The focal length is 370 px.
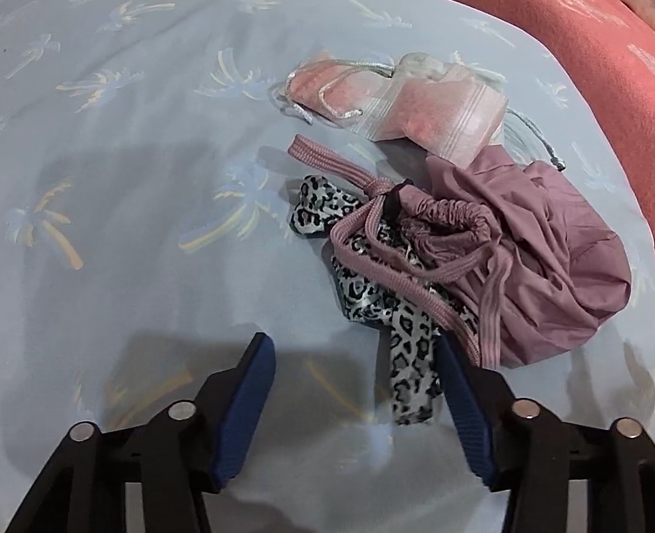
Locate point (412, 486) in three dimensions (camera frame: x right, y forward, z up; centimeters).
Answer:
(2.9, 11.4, -8.2)

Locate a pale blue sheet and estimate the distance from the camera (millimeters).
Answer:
(112, 213), 132 millimeters

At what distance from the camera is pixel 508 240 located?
11.6 cm

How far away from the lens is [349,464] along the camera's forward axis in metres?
0.115

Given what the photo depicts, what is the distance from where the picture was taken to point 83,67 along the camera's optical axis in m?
0.159

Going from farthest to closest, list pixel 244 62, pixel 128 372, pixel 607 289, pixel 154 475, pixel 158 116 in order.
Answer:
1. pixel 244 62
2. pixel 158 116
3. pixel 607 289
4. pixel 128 372
5. pixel 154 475

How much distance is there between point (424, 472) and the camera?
118 mm

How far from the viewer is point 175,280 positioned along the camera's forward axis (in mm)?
128

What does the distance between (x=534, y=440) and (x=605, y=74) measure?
43.5cm

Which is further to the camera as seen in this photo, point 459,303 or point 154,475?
point 459,303

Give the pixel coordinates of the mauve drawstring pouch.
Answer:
(546, 261)

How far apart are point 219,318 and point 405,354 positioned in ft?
0.217

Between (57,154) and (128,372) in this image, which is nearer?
(128,372)

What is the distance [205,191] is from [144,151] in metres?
0.038

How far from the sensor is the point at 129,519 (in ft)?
0.292

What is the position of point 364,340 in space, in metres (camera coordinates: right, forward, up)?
(0.014, 0.134, -0.028)

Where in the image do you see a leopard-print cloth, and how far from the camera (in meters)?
(397, 332), 0.124 meters

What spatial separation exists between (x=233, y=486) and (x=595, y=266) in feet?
0.591

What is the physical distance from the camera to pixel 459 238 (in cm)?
11.7

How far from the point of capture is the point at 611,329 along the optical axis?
160 mm
